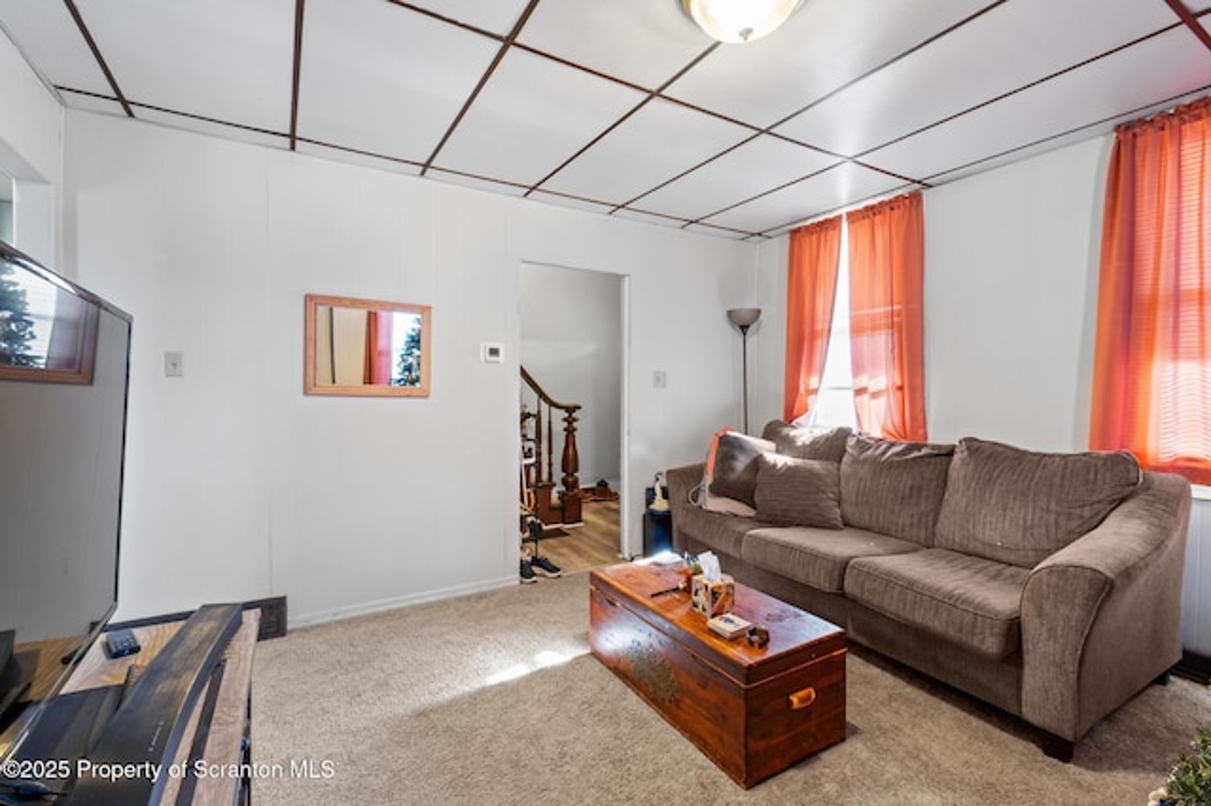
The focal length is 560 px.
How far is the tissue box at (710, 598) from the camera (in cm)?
199.9
